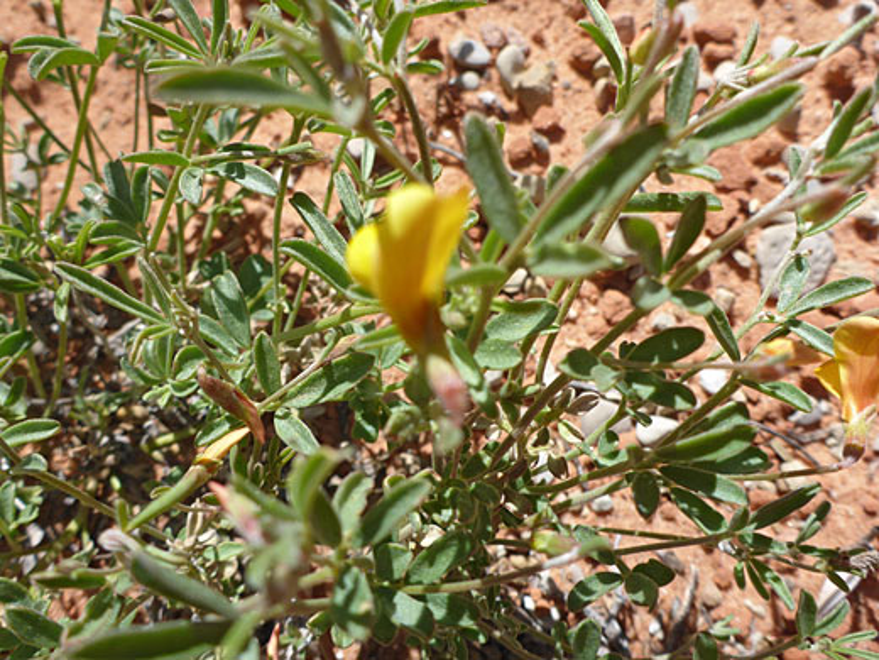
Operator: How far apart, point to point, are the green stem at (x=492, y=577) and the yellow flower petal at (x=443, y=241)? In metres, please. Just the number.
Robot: 0.044
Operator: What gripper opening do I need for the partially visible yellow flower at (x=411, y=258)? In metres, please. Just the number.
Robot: 0.008
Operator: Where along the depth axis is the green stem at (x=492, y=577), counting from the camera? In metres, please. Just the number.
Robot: 0.111
